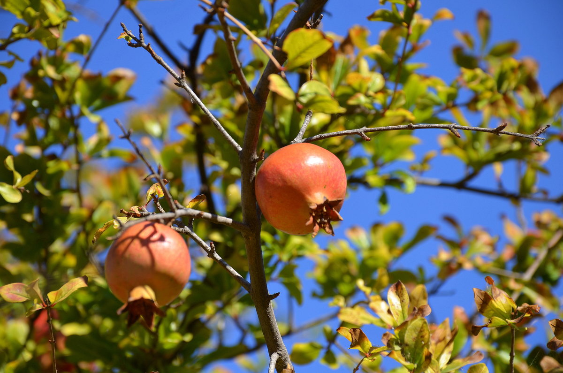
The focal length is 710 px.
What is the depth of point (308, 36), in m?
0.593
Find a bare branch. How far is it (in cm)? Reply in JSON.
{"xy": [430, 126], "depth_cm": 65.1}
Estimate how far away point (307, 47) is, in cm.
59.9
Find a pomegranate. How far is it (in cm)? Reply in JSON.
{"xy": [147, 269], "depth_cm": 59.9}
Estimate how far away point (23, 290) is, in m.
0.716
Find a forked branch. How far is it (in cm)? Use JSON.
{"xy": [179, 81], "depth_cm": 67.3}
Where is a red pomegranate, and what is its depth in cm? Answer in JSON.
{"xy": [301, 188], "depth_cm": 63.4}
